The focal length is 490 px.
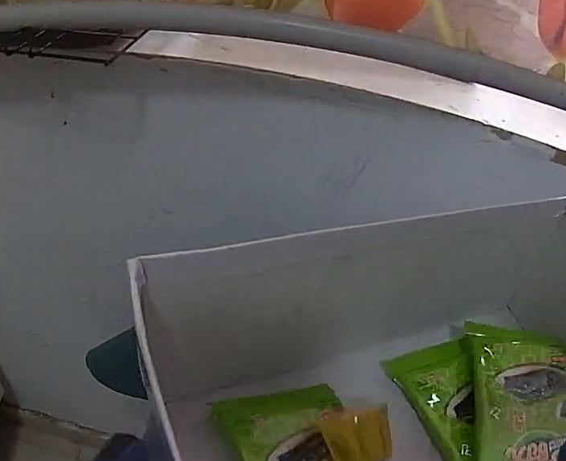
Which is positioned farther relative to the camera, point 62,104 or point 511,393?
point 62,104

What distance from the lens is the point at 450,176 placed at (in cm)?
36.5

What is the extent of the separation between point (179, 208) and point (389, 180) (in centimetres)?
18.0

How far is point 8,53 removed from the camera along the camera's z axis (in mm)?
332

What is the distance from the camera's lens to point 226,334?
0.249 metres

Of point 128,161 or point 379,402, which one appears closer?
point 379,402

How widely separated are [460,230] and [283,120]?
0.159 metres

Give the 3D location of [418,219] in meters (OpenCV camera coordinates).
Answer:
(0.070, -0.006, 0.250)

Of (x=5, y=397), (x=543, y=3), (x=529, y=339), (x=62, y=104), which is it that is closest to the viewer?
(x=543, y=3)

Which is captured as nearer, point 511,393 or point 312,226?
point 511,393

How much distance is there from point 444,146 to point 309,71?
0.114 m

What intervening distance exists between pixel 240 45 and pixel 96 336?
0.394 meters

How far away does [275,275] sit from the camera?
0.234 metres

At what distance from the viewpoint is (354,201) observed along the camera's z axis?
0.395 m

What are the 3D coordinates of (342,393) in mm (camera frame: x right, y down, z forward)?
(36, 101, 293)

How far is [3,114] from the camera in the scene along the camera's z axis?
1.268ft

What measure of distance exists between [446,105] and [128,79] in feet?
0.786

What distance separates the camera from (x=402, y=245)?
0.257 m

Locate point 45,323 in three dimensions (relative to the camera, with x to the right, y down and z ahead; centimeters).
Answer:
(-30.9, 10.8, 57.4)

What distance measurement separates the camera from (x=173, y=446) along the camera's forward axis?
14.3cm

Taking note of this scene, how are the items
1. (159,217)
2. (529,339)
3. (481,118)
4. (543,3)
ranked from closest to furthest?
(543,3) < (529,339) < (481,118) < (159,217)

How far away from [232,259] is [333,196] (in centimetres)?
19.2

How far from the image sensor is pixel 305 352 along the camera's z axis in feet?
0.939
